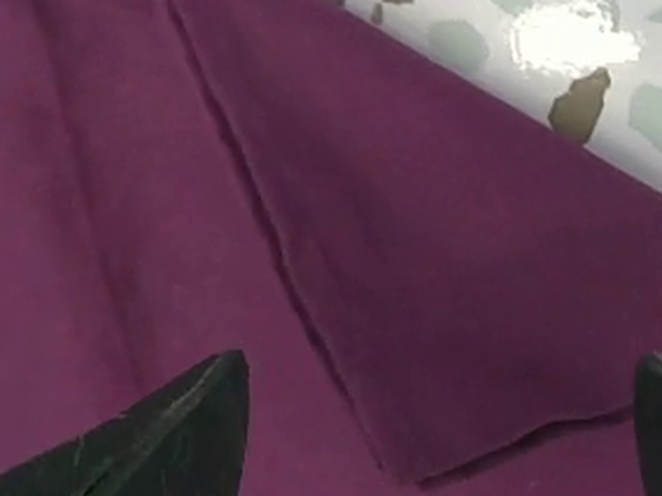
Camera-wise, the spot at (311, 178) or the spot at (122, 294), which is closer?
spot at (311, 178)
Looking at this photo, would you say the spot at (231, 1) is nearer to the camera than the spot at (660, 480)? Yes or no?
No
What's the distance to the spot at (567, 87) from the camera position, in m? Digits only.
0.214
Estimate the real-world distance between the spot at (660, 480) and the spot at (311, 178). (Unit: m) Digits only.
0.113
